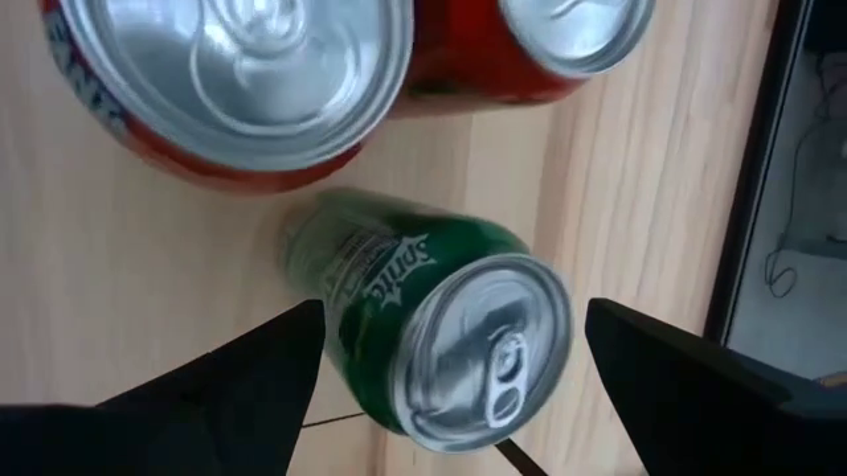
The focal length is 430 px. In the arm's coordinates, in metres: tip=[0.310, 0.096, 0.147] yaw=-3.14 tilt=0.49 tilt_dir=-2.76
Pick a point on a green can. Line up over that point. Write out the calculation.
Green can: at (437, 336)
Where the gripper would land: (462, 313)
Error right in the picture ≈ -0.012 m
Error up in the picture ≈ 0.000 m
Picture right, in the arm's axes = (cos(yaw), sin(yaw)) = (cos(-3.14), sin(-3.14)) = (-1.000, -0.002)
Picture up, in the arm's axes = (-sin(yaw), cos(yaw)) = (0.002, -1.000)
Move = error right × picture right + error up × picture up = -0.012 × (-1.000, -0.002) + 0.000 × (0.002, -1.000) = (0.012, 0.000) m
Target = tip + move = (0.310, 0.096) + (0.012, 0.000) = (0.322, 0.096) m
Length of the move = √(0.012² + 0.000²) = 0.012 m
Lined up already (within 0.02 m)? 0.012 < 0.02, so yes
